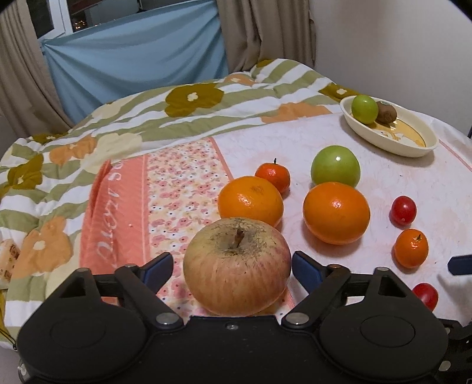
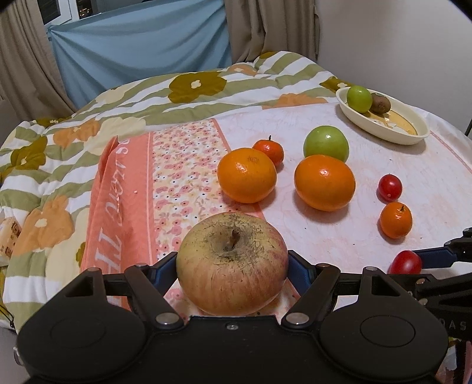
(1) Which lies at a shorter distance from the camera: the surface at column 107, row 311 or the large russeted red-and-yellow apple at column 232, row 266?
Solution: The surface at column 107, row 311.
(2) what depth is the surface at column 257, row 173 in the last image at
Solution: 7.9 inches.
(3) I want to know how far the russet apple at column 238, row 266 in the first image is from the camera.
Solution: 4.4 inches.
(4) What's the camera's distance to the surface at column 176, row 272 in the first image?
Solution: 7.4 inches.
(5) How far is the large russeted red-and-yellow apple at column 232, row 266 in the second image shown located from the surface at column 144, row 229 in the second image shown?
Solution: 5.4 inches.
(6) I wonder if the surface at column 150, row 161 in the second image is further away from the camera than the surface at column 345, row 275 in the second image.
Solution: Yes.
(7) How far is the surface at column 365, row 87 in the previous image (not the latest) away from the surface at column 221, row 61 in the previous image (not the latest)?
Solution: 37.6 inches.
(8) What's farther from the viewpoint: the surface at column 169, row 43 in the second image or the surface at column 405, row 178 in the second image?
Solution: The surface at column 169, row 43 in the second image.
